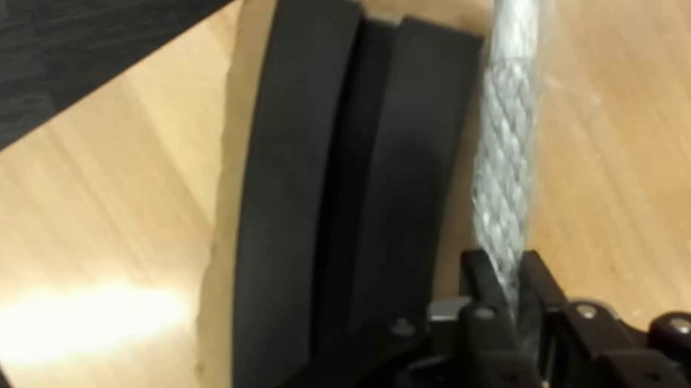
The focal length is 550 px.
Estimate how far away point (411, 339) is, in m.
0.123
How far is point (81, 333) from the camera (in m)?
0.254
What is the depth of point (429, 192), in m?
0.183
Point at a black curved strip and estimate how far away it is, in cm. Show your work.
Position in the image: (315, 24)
Opposite edges: (242, 197), (319, 209)
Size in pixels = sqrt((319 - 242)**2 + (209 - 197)**2) = 78 px
Real size ~ 2.5 cm
Distance = focal length * real size / size in pixels = 550 * 2.5 / 78 = 17.6 cm
